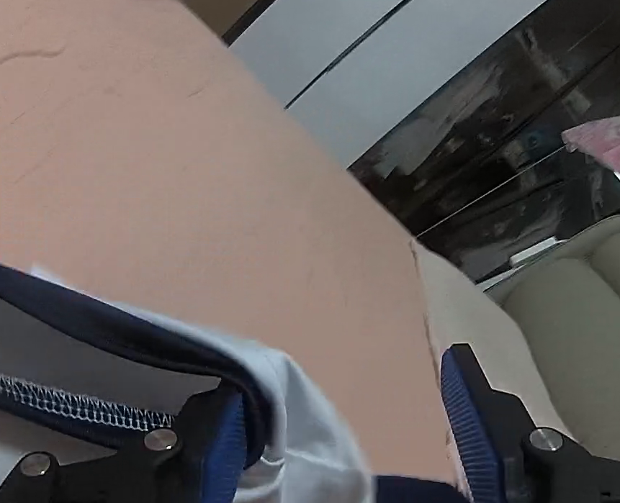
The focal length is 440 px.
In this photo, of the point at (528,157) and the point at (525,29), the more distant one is the point at (528,157).
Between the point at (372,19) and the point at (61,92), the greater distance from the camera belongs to the point at (372,19).
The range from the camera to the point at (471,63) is 5.9 feet.
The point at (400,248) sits 3.6 feet from the camera.
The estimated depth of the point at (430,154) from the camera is 6.5 feet.
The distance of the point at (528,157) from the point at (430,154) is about 1.7 feet.
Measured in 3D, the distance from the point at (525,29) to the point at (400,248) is 4.6 feet.
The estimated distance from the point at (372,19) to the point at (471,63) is 1.6 feet.
